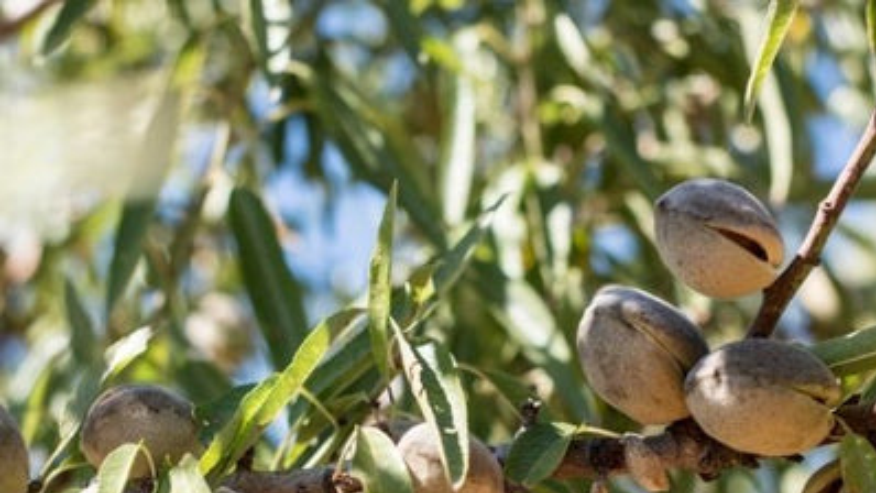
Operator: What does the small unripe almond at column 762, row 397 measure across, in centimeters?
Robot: 2.8 cm.
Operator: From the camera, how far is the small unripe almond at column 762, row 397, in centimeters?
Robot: 66.7 cm.
